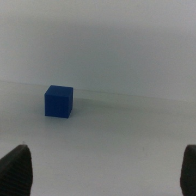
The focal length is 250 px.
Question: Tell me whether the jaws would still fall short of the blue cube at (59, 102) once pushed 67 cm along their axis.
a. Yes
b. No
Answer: b

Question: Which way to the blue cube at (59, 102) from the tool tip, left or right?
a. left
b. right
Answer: a

